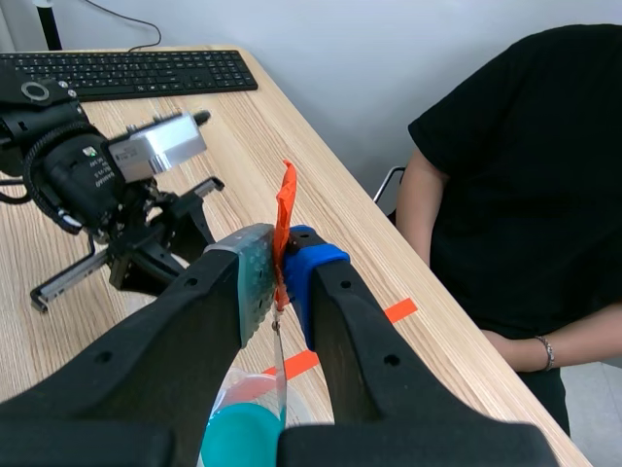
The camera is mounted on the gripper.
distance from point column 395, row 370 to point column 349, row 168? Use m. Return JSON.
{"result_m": 0.972}
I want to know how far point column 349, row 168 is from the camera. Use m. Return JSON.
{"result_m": 1.015}
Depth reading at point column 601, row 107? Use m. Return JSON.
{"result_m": 0.520}
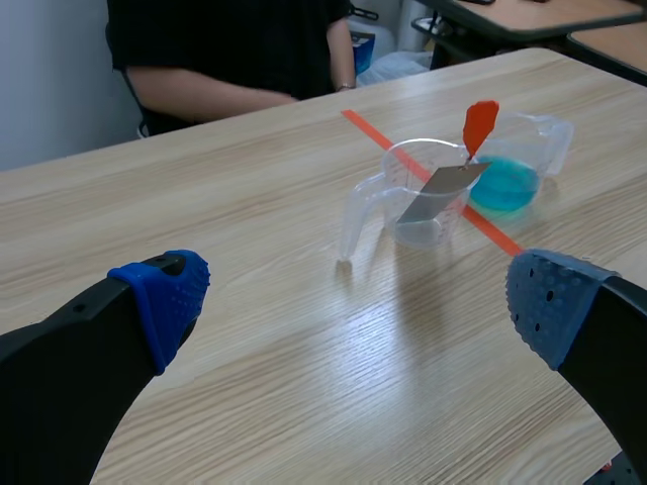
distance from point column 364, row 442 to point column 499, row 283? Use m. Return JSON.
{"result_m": 0.209}
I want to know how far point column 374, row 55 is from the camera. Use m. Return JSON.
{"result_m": 2.585}
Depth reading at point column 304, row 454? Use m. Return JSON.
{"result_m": 0.283}
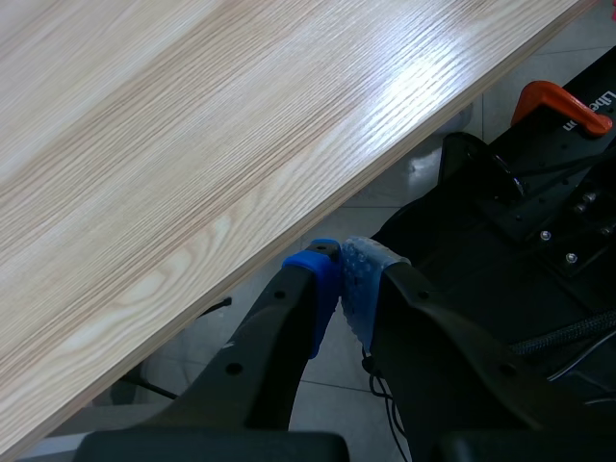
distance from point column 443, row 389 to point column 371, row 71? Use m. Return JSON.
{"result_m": 0.208}
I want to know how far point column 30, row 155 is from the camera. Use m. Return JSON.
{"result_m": 0.312}
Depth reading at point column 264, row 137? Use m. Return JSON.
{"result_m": 0.242}
